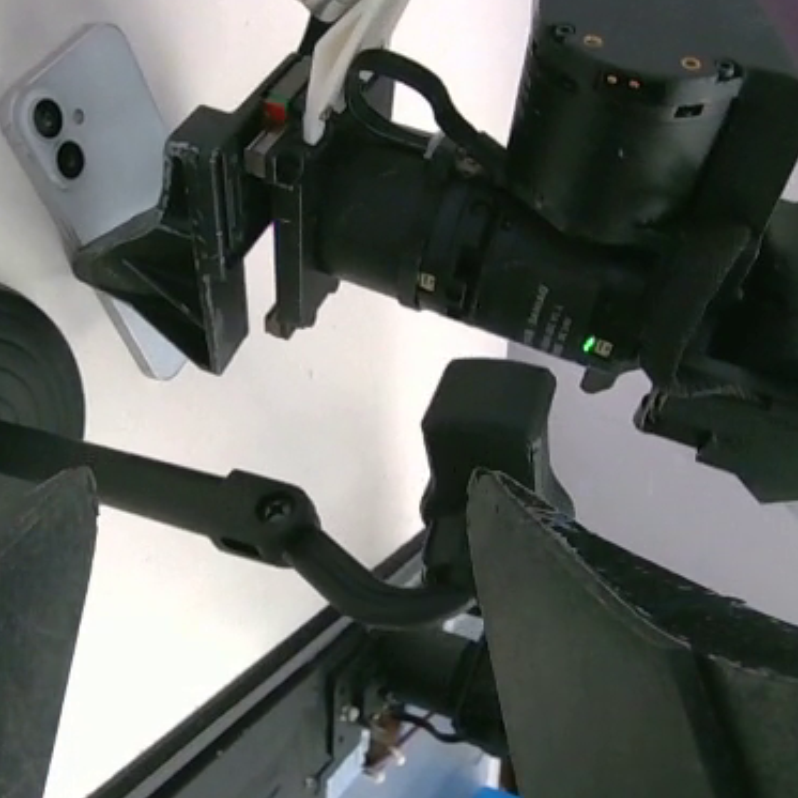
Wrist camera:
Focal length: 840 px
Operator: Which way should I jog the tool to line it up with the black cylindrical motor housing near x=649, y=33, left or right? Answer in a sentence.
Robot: The black cylindrical motor housing near x=649, y=33 is positioned to the gripper's right.
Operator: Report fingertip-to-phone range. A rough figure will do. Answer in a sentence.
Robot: Distance from the claw tips to the phone is estimated at 23 cm.
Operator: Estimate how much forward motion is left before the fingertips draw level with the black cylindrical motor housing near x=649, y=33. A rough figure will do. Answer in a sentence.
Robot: In the gripper's forward direction, the gap from the tips to the black cylindrical motor housing near x=649, y=33 measures 10 cm.
